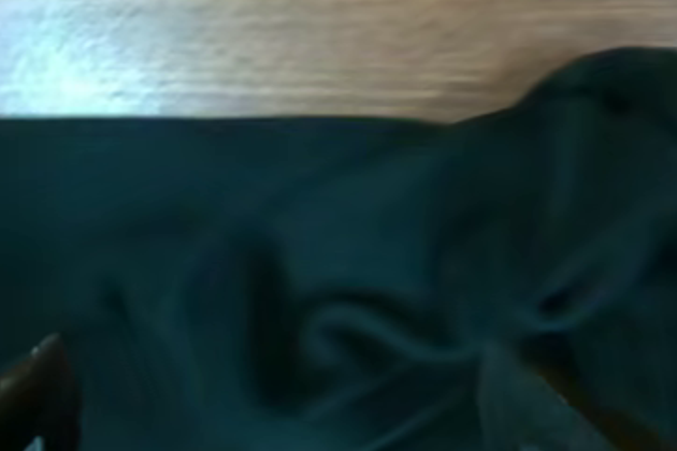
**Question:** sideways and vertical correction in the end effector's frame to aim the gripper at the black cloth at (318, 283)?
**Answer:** right by 0.8 cm, then down by 5.5 cm

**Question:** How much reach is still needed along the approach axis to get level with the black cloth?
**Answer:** 9.2 cm

